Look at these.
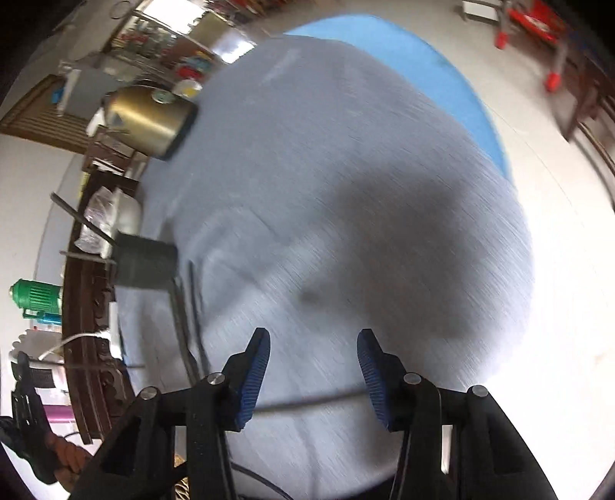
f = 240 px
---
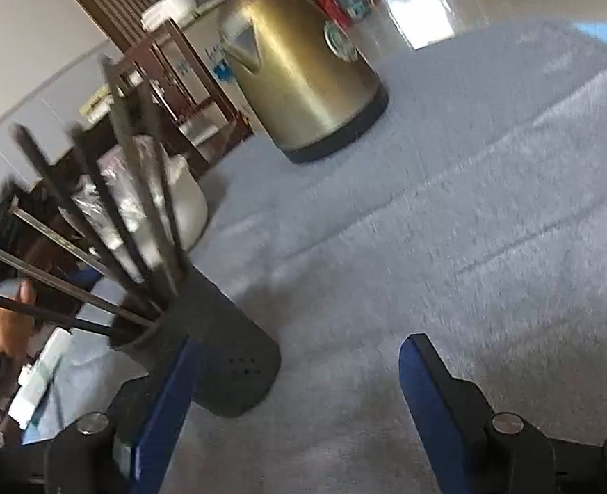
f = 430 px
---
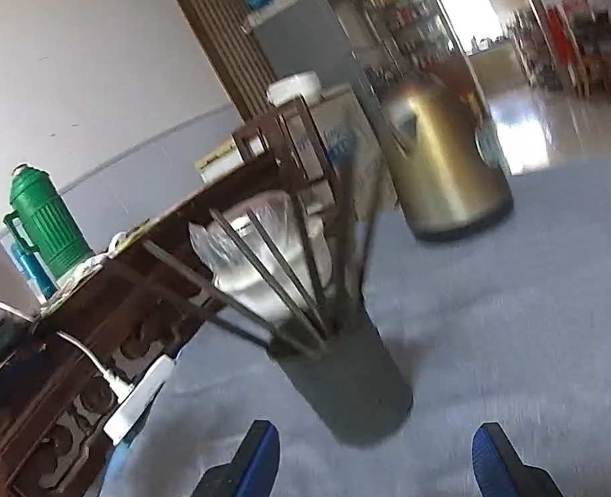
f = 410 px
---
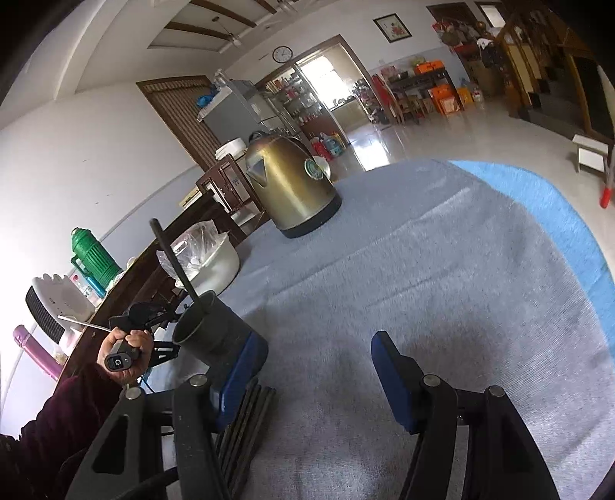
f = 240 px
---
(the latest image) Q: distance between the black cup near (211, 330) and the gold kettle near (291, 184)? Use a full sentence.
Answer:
The direct distance between the black cup near (211, 330) and the gold kettle near (291, 184) works out to 31 centimeters.
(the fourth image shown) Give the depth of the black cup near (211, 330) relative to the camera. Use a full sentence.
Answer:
From the lens, the black cup near (211, 330) is about 23 centimeters away.
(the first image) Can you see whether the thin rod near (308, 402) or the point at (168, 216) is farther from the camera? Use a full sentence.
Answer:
Between the thin rod near (308, 402) and the point at (168, 216), the object deeper in the scene is the point at (168, 216).
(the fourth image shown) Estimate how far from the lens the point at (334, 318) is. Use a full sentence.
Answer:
The image puts the point at (334, 318) at a depth of 27 centimeters.
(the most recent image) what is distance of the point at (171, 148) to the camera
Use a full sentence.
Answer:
Seen from the camera, the point at (171, 148) lies at a depth of 189 centimeters.
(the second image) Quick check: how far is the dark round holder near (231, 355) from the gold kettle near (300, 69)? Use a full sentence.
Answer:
The distance from the dark round holder near (231, 355) to the gold kettle near (300, 69) is 31 centimeters.
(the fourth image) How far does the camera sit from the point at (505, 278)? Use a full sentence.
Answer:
Along the camera's viewing axis, the point at (505, 278) is 17 centimeters out.
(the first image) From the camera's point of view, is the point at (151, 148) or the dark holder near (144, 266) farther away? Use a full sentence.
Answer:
Of the dark holder near (144, 266) and the point at (151, 148), the one with the larger depth is the point at (151, 148).
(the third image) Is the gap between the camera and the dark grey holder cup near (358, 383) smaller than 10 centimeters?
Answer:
No
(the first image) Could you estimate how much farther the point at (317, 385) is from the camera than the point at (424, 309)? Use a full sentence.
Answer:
Relative to the camera, the point at (317, 385) is deeper than the point at (424, 309) by 3 centimeters.
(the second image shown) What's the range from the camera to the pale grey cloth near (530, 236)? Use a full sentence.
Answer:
The depth at the pale grey cloth near (530, 236) is 24 centimeters.
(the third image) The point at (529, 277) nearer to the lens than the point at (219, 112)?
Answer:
Yes
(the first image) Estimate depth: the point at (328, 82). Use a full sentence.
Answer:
Relative to the camera, the point at (328, 82) sits at a depth of 19 centimeters.
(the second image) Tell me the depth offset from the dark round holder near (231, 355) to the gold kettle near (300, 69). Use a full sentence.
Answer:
From the camera, the gold kettle near (300, 69) is more distant than the dark round holder near (231, 355) by 17 centimeters.
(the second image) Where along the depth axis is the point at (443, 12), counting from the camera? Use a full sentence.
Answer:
The distance from the camera to the point at (443, 12) is 242 centimeters.
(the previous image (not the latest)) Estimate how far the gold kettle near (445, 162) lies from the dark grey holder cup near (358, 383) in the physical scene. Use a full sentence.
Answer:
The vector from the dark grey holder cup near (358, 383) to the gold kettle near (445, 162) has a length of 32 centimeters.
